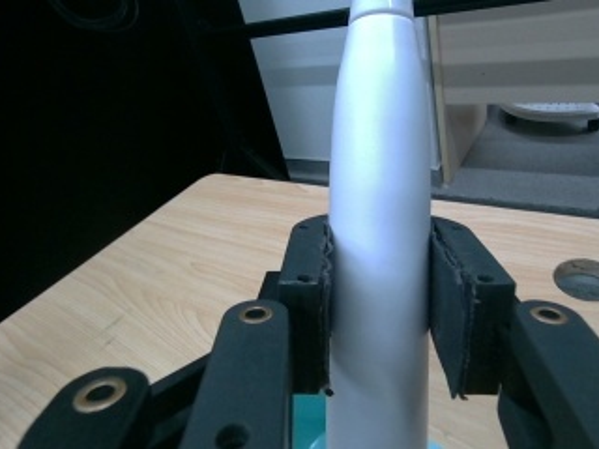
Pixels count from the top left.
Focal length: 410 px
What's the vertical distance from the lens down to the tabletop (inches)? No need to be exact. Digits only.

10

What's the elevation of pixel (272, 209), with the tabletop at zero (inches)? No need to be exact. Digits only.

0

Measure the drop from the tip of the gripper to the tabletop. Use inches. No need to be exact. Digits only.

8

